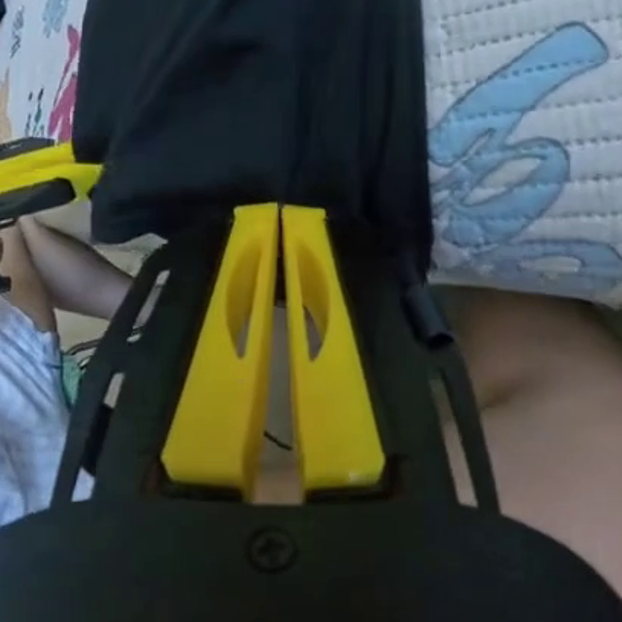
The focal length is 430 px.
**Question:** does pixel [511, 171] exceed 58 millimeters in distance from the camera
**Answer:** yep

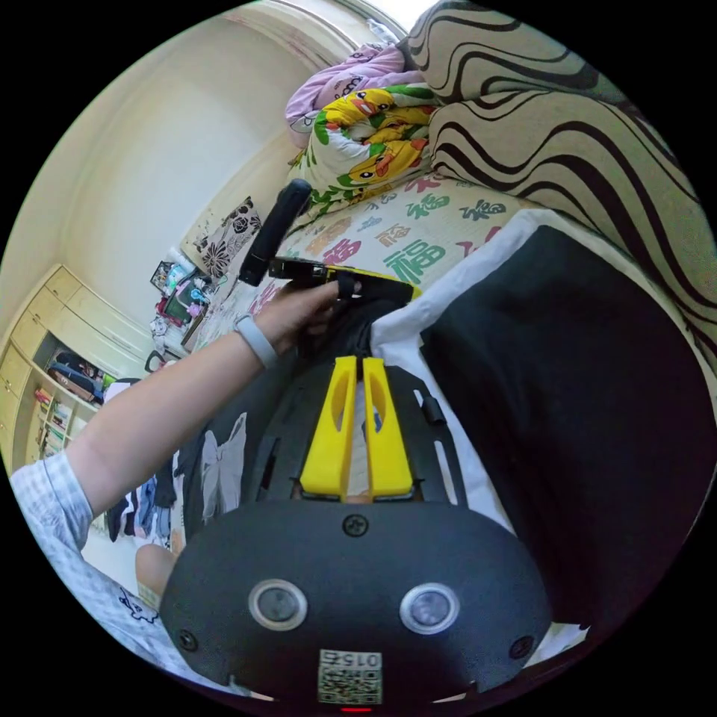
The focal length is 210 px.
**Question:** does pixel [362, 198] exceed 960 millimeters in distance from the camera
**Answer:** nope

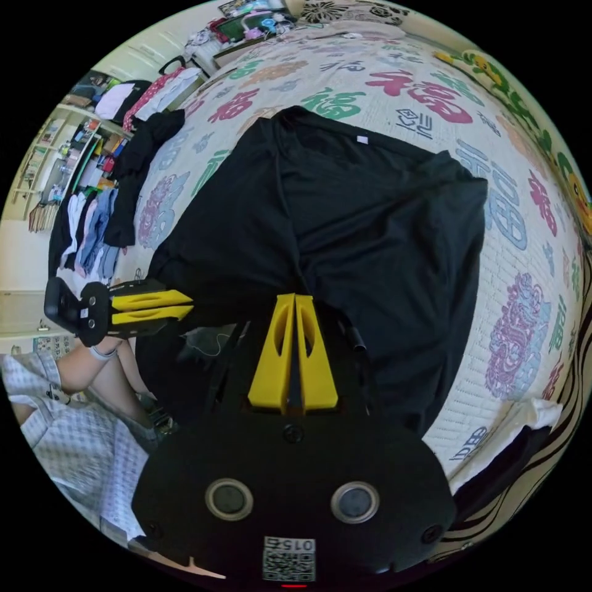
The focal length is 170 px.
**Question:** does pixel [416, 200] exceed 200 millimeters in distance from the camera
**Answer:** nope

